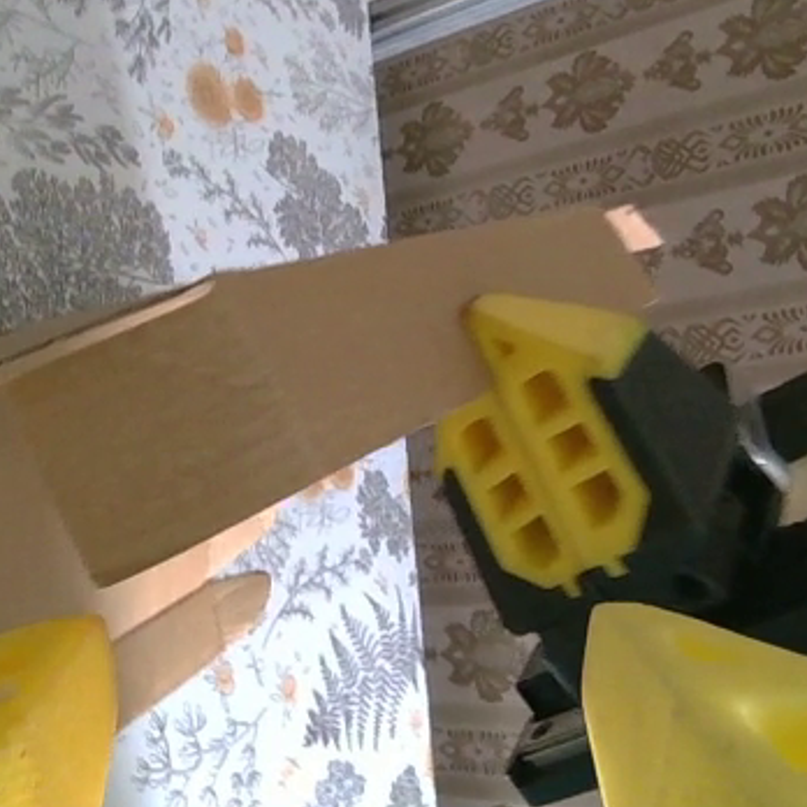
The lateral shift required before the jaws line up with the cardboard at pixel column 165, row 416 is 28 mm left.
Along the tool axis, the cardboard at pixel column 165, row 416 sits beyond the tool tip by 51 mm.
